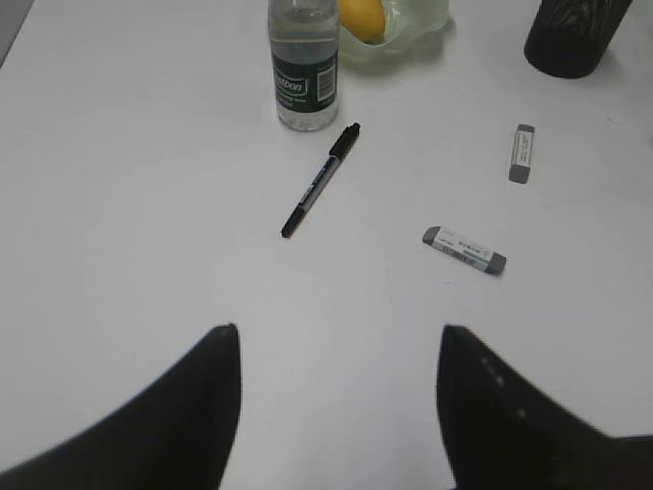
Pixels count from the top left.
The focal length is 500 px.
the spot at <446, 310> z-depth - 37.3 centimetres
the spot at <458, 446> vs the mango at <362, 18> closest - the spot at <458, 446>
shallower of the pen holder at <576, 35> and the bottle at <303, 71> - the bottle
